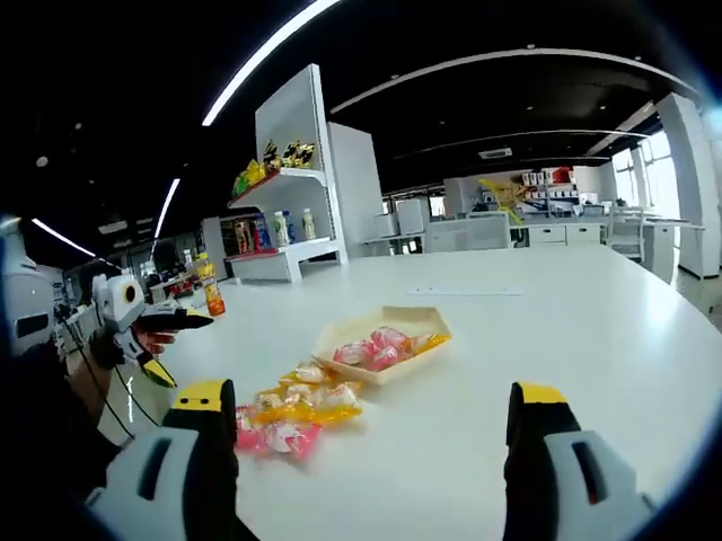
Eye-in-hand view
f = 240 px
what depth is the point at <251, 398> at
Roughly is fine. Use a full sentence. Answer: The range from the camera to the point at <251, 398> is 10 inches.
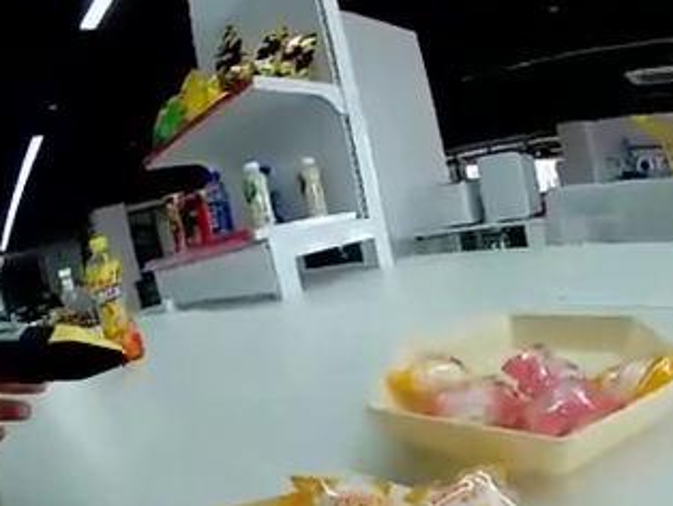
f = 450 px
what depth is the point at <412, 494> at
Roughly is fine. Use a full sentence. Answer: The range from the camera to the point at <412, 494> is 7 inches.
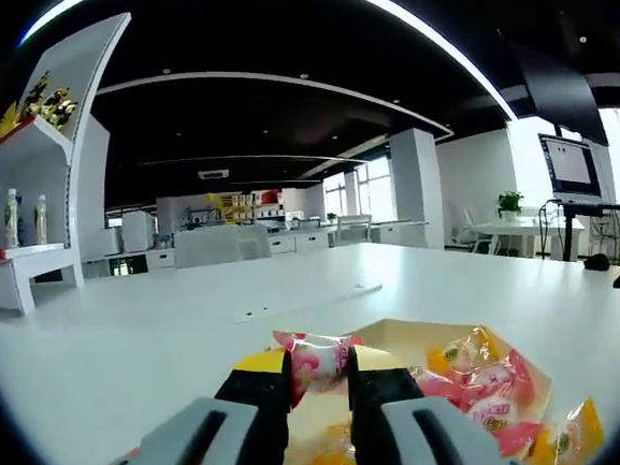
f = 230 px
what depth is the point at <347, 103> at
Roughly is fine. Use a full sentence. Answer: The range from the camera to the point at <347, 103> is 123 inches.
